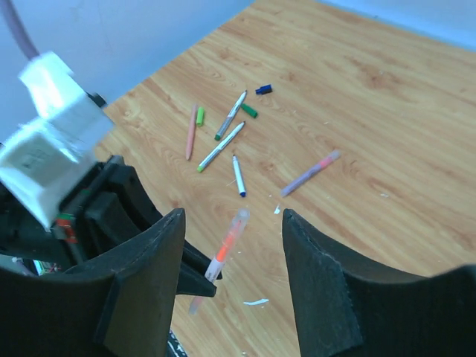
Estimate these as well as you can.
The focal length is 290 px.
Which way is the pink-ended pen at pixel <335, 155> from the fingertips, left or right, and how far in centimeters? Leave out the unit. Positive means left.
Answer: -16.8
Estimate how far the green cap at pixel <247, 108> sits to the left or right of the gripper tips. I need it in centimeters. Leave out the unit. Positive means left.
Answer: -2.8
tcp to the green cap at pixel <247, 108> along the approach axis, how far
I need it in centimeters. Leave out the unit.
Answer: 38.9
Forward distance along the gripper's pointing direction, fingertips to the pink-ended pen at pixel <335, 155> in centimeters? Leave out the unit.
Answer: 25.1
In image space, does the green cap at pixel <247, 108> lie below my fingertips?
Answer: no
